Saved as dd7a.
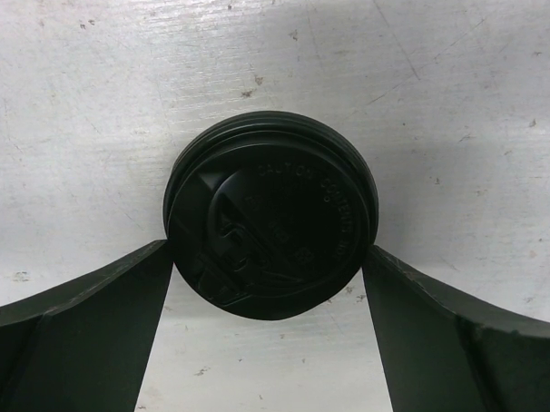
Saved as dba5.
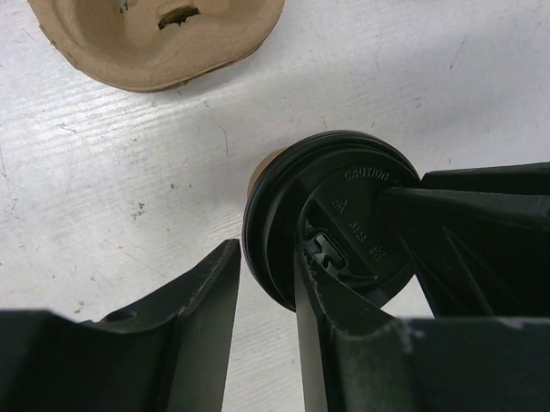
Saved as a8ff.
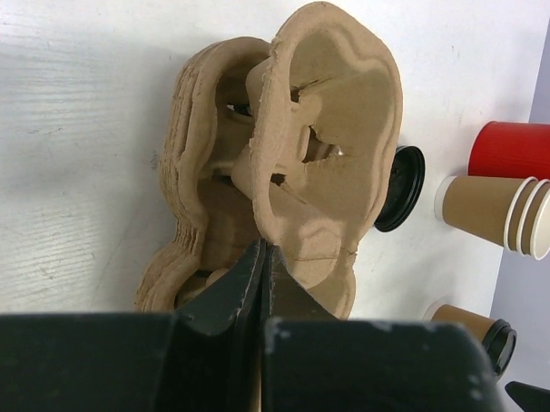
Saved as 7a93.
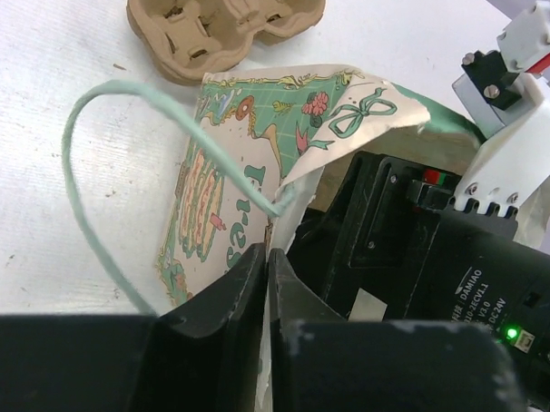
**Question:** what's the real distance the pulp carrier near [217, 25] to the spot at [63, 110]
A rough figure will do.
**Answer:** 176 mm.

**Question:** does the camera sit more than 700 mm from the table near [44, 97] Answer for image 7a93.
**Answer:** No.

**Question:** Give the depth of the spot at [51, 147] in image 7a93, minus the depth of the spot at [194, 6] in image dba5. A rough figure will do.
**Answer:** 156 mm.

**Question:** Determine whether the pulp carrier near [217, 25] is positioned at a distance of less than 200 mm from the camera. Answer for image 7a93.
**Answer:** No.

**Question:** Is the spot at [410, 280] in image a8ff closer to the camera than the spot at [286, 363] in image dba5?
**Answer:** No.

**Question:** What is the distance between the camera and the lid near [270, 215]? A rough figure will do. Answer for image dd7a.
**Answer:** 130 mm.

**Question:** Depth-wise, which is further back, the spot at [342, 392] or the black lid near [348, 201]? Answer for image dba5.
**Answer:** The black lid near [348, 201].

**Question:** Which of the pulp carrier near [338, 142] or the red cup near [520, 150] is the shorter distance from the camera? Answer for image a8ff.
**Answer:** The pulp carrier.

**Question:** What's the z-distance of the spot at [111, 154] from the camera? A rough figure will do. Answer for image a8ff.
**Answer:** 210 mm.

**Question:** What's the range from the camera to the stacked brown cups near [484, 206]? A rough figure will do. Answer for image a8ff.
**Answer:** 402 mm.

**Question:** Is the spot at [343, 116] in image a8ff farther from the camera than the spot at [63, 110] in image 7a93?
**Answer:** No.

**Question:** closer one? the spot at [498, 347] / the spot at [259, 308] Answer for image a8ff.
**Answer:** The spot at [259, 308].

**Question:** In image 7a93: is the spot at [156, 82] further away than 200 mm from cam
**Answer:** Yes.

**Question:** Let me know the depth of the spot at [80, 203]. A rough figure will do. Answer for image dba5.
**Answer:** 223 mm.

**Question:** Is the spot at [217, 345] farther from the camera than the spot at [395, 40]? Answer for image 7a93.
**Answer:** No.

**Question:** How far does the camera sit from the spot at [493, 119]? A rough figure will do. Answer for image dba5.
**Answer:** 271 mm.

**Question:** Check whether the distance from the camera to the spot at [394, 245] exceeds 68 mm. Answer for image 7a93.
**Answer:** Yes.

